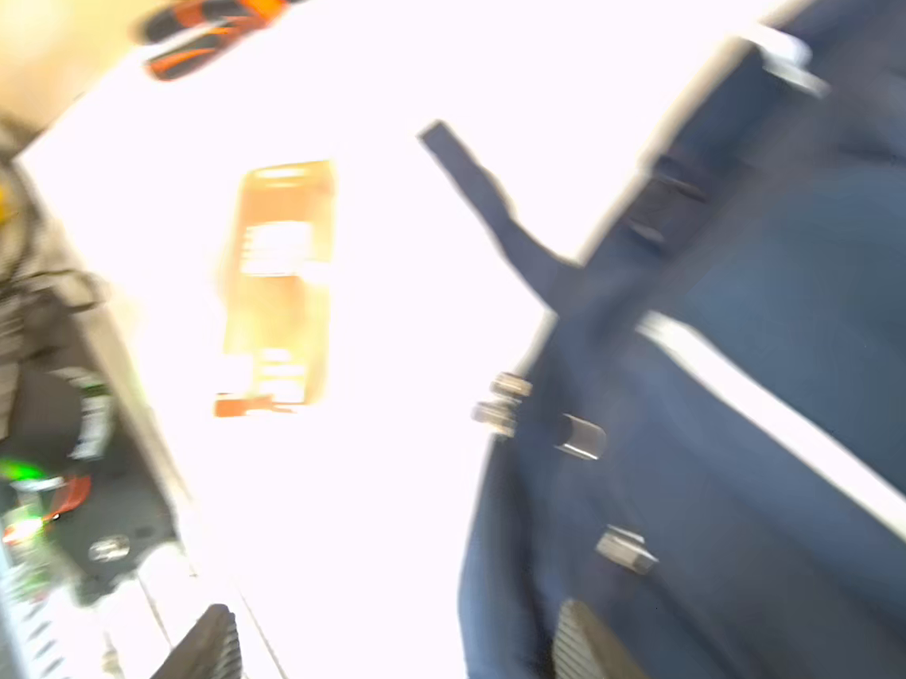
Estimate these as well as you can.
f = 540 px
If the backpack located at (802,583) must end up exactly halfway across the photo, which way does it travel, left or right?
left
If the gripper moved sideways into the strap located at (542,268), which side of the gripper, right or left, would trail behind the contact, as the camera sees it?
left
